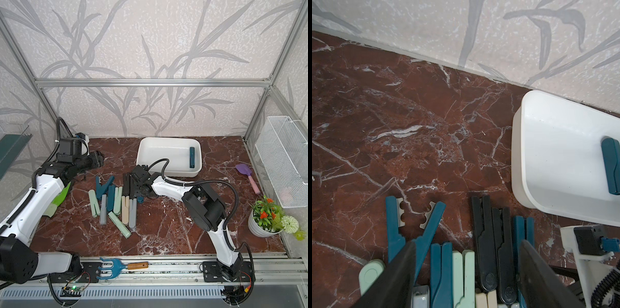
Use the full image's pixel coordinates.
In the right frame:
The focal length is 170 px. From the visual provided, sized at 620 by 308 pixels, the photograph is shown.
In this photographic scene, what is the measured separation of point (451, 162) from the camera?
0.354 meters

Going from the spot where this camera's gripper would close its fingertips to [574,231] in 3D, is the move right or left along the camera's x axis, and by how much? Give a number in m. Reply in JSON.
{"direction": "right", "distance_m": 0.144}

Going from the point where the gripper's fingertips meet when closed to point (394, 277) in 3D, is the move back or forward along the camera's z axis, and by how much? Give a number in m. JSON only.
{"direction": "back", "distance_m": 0.026}

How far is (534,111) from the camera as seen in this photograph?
0.435 m

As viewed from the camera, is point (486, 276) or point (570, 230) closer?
point (570, 230)

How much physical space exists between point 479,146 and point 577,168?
26.2cm

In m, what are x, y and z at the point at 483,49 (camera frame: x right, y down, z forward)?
(0.044, -0.242, 0.424)

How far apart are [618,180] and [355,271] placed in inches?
22.79

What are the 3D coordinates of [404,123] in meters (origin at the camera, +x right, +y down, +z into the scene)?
(-0.127, -0.058, 0.353)

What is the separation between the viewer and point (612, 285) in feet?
0.624

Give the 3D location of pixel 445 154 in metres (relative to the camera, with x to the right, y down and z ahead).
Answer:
(-0.042, 0.001, 0.357)

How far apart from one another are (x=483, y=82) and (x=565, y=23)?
206 mm

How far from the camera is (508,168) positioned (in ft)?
1.268

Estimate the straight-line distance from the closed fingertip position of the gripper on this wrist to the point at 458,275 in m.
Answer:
0.220

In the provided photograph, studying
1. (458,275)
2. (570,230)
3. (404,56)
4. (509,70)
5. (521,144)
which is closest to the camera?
(570,230)

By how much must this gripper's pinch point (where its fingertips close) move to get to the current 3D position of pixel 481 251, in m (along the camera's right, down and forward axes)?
(0.027, 0.104, 0.196)

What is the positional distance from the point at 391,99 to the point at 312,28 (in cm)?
23.8

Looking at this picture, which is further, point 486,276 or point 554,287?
point 486,276

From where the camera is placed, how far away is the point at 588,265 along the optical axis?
0.702 feet

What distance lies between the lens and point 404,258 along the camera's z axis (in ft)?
0.262

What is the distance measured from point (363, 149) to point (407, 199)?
0.386 ft

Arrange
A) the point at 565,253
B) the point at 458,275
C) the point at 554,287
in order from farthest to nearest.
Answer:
the point at 565,253 → the point at 458,275 → the point at 554,287

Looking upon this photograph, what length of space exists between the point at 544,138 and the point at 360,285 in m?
0.445

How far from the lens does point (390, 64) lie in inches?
15.32

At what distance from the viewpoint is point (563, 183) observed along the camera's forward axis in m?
0.410

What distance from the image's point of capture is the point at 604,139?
48.0 cm

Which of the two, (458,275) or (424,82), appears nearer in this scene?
(458,275)
